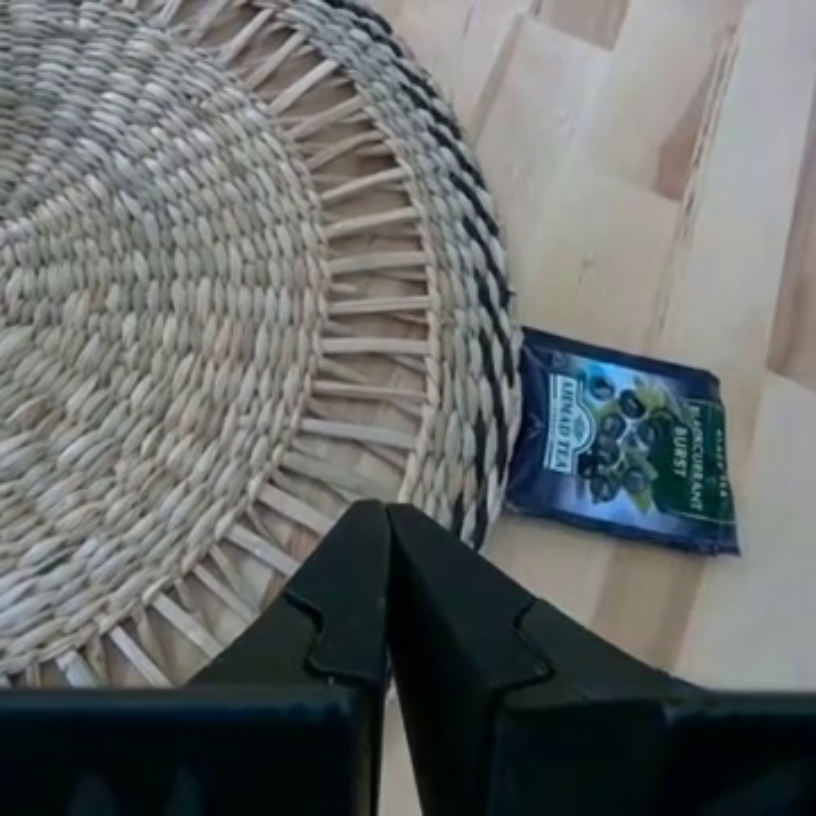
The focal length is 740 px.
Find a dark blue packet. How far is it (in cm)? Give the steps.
Position in the image: (629, 443)
Opposite edges: (525, 421), (726, 466)
Size in the image = sqrt((726 - 525)^2 + (466 - 421)^2) = 206 px
Physical size ≈ 6.9 cm
Distance = focal length * physical size / size in the image = 740 * 6.9 / 206 = 24.8 cm
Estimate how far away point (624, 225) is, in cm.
27.6
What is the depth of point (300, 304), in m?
0.244
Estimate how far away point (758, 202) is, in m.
0.288
